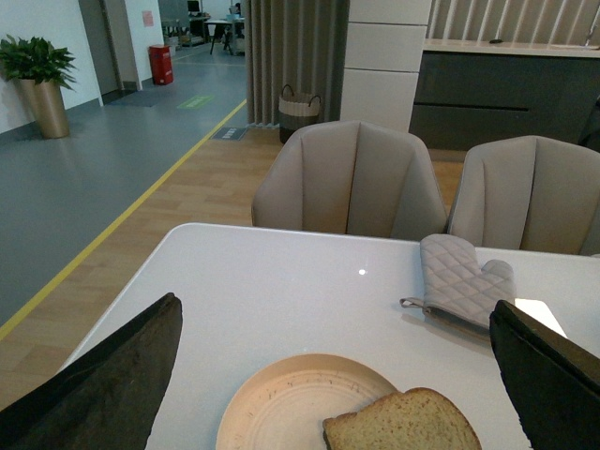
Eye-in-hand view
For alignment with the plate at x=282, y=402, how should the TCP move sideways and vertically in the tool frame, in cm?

left 2.9, down 33.5

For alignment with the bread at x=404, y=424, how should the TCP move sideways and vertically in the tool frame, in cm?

right 10.1, down 29.9

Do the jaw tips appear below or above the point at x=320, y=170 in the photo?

below

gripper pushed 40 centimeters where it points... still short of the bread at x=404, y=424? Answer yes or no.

no

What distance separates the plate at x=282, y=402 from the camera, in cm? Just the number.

44.9

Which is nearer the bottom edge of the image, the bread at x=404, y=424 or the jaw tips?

the bread at x=404, y=424

